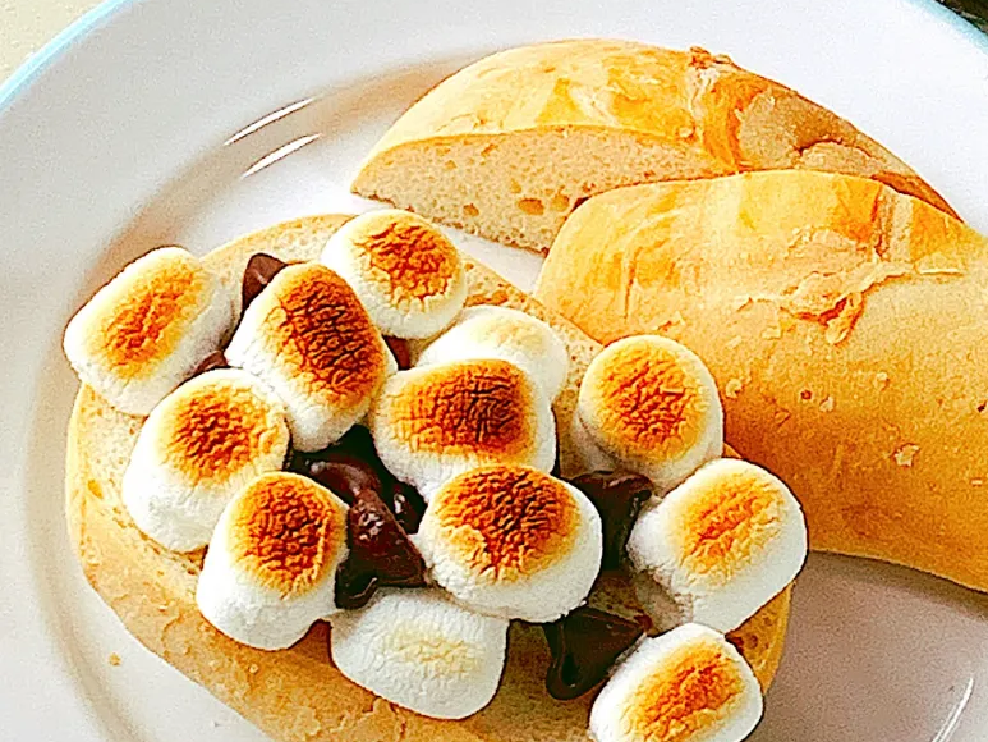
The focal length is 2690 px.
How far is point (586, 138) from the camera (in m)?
0.46
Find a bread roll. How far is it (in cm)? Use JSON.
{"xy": [307, 682], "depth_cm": 39.9}
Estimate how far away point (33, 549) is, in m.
0.44
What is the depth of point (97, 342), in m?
0.41
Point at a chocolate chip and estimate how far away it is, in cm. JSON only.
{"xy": [376, 554], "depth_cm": 38.7}
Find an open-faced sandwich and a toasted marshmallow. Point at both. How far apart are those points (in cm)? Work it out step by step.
Open-faced sandwich: at (427, 522), depth ≈ 39.0 cm
Toasted marshmallow: at (460, 421), depth ≈ 39.6 cm
Difference in the image plane ≈ 1.5 cm
Depth difference = 39.6 - 39.0 = 0.6 cm
Distance = √(difference in the image plane² + depth difference²) = √(1.5² + 0.6²) = 1.6 cm
